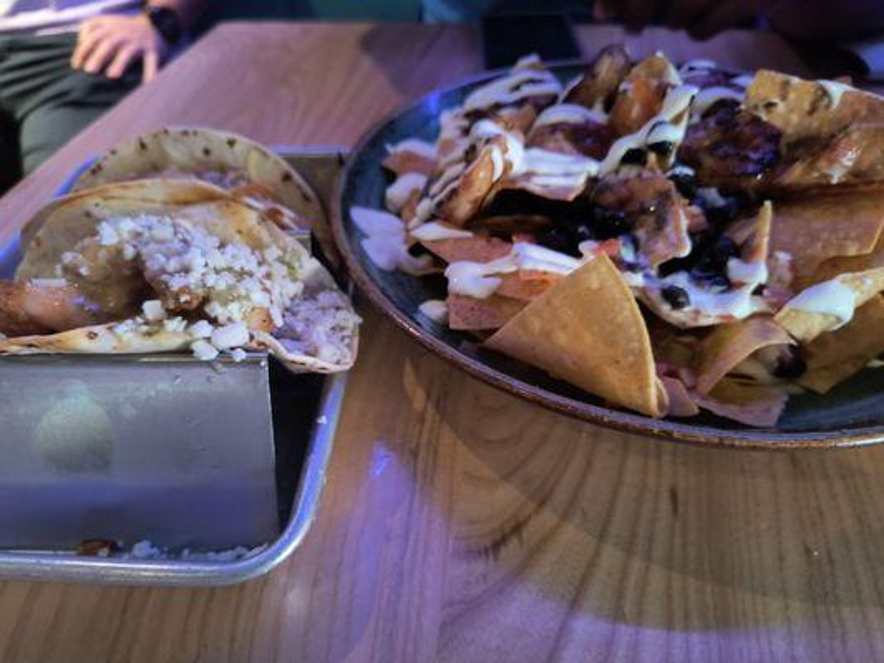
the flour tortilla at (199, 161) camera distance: 63.5 cm
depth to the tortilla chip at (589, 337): 51.0 cm
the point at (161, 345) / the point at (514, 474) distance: 16.1 cm
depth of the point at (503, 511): 50.8 cm
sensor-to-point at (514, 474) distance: 52.5 cm
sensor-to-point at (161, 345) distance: 48.1 cm
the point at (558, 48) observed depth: 90.8 cm
